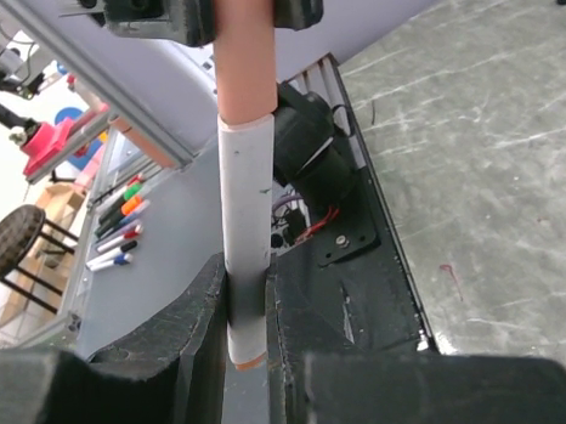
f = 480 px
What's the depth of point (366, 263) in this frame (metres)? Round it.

That's 0.47 metres.

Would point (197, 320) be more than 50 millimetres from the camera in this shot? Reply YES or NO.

YES

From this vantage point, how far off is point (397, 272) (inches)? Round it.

18 inches, roughly.

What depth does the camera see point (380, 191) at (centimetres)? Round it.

About 52 centimetres from the camera.

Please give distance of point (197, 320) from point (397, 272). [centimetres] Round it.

38 centimetres or so.

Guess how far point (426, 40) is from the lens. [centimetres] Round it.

I'd estimate 63 centimetres.

